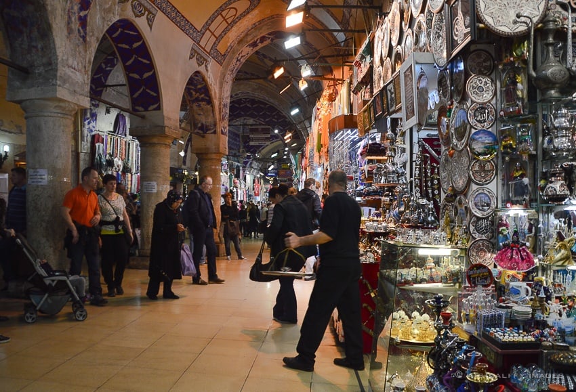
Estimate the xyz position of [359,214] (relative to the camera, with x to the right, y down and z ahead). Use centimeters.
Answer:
(55, 15, 350)

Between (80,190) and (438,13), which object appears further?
(80,190)

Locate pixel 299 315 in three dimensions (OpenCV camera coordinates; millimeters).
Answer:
(130, 1385, 5297)

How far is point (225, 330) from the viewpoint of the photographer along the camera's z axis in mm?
4500

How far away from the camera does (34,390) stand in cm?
291

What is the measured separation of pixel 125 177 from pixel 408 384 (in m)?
10.5

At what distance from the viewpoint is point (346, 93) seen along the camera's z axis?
10.0 metres

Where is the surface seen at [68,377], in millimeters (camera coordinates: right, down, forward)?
(-1516, 1256, 3154)

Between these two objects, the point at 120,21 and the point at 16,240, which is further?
the point at 120,21

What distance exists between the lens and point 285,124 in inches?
1011

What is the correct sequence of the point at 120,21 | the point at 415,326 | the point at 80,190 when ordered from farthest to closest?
the point at 120,21 → the point at 80,190 → the point at 415,326

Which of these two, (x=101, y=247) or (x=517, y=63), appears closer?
(x=517, y=63)

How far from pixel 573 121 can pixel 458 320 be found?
1524 millimetres

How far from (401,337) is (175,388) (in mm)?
1522

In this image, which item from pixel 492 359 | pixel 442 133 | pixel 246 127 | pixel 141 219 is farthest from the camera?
pixel 246 127

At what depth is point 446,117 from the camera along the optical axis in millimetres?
4016

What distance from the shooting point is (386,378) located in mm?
2707

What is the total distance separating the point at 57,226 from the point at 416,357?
4467 millimetres

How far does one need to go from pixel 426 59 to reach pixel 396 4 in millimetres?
1878

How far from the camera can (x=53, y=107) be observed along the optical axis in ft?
17.6

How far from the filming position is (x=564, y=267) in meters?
2.86

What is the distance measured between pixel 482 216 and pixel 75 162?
885cm

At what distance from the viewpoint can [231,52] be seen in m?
12.0
